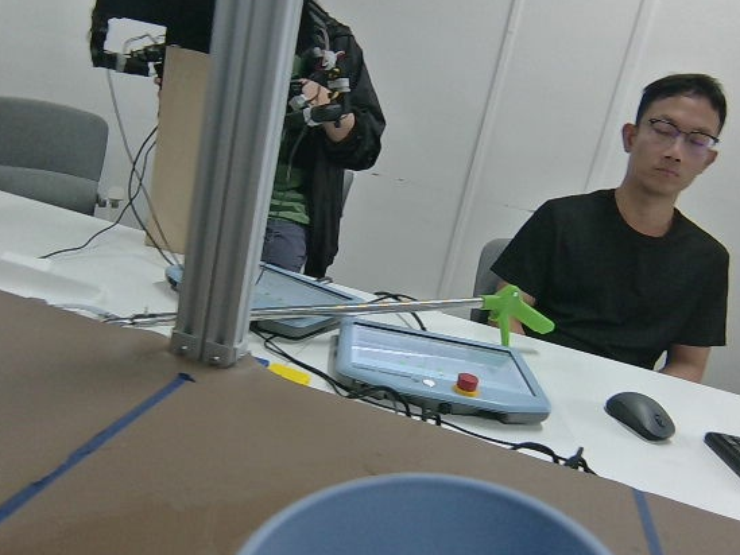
Input: From the camera, how far is the aluminium post at (229,163), in centimetres? Round it.
Output: 53
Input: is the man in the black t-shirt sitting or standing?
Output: he's sitting down at the table.
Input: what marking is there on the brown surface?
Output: it has strips of blue tape stuck on it.
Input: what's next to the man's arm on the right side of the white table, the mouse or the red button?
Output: the black mouse is the one nearer to him on the right side.
